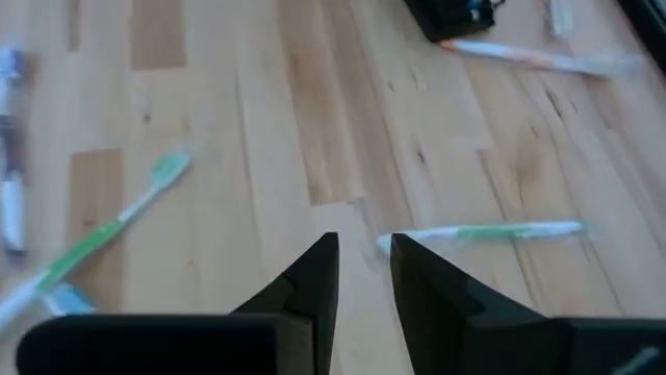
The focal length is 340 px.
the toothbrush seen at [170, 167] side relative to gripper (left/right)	left
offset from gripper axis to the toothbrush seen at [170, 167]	left: 13.7 cm, down: 2.1 cm
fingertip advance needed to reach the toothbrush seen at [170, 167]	15.4 cm
